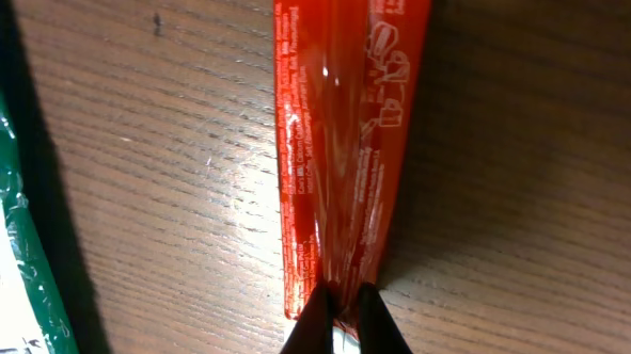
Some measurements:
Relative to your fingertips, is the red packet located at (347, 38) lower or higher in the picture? The red packet located at (347, 38) is higher in the picture.
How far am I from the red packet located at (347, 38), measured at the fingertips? Around 7.0 centimetres, I'd say.
